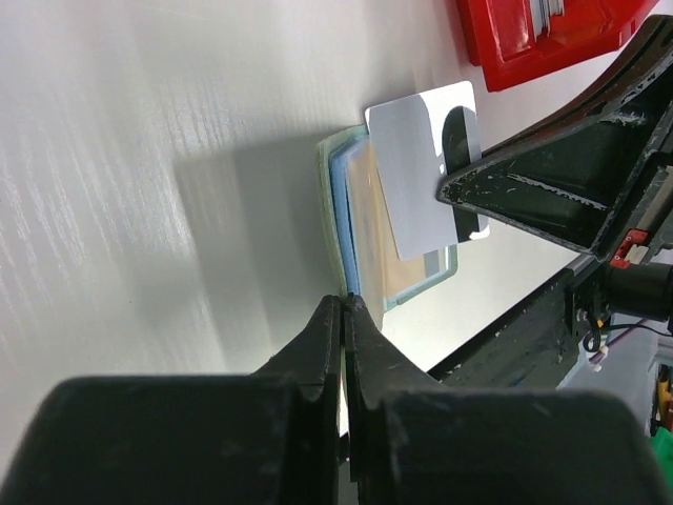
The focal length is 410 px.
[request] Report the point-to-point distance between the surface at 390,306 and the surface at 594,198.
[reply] 11.5 cm.
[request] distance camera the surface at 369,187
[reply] 20.0 cm.
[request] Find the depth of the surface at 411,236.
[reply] 22.2 cm.
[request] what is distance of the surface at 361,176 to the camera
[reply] 19.2 cm.
